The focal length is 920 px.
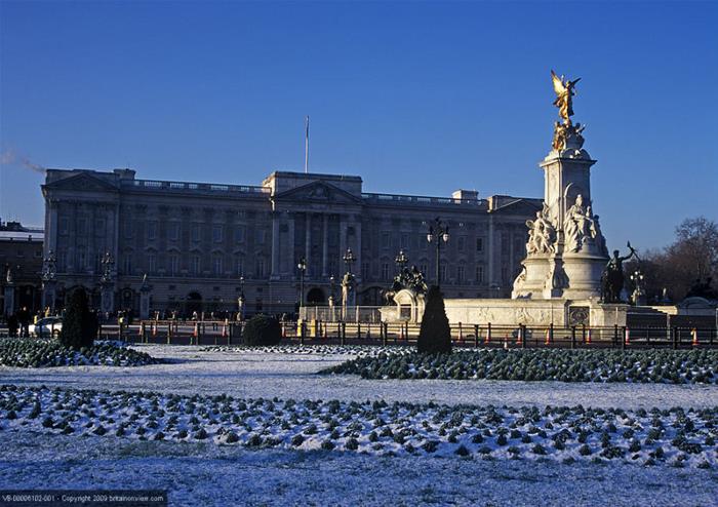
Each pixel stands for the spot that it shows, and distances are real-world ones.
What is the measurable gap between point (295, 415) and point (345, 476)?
361cm

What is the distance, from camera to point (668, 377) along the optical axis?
835 inches

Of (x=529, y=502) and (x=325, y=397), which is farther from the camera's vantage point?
(x=325, y=397)

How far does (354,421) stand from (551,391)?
6756 mm

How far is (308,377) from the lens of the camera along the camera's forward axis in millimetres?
21859

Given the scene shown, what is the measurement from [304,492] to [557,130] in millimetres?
40053

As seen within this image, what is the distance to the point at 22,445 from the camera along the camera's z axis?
1202 cm

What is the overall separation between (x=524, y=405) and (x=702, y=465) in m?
4.98

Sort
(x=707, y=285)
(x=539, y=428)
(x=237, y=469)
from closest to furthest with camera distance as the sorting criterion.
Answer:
1. (x=237, y=469)
2. (x=539, y=428)
3. (x=707, y=285)

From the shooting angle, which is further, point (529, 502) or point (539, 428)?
point (539, 428)

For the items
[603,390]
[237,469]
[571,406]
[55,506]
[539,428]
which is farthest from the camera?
[603,390]

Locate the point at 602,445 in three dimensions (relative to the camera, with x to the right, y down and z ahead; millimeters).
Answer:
(3112, 2457, 11695)

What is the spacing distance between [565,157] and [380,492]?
38447 millimetres

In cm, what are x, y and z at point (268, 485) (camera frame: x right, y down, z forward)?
(-97, 249, 981)

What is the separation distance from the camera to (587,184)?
153 ft

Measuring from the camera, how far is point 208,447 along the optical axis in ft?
39.4

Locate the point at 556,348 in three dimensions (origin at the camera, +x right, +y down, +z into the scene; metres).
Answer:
(6.75, 3.24, 31.30)

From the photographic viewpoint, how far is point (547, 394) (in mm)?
18078

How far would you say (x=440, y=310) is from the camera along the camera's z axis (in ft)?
80.1

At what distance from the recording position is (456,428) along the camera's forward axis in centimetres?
1262

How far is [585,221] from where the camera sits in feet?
148

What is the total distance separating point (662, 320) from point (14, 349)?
26101 mm

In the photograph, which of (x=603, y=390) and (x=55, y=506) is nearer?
(x=55, y=506)
